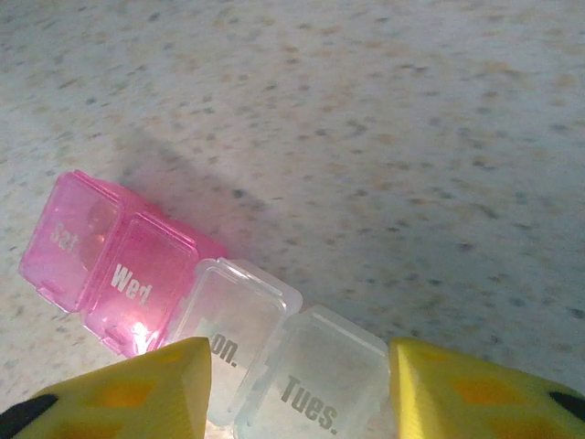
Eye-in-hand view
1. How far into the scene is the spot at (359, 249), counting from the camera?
10.9 centimetres
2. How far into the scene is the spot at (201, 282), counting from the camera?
9.8 centimetres
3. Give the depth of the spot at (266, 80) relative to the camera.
12.0 centimetres
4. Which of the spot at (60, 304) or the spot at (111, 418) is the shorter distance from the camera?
The spot at (111, 418)
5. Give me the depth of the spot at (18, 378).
14.1 centimetres
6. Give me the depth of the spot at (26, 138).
14.7 centimetres
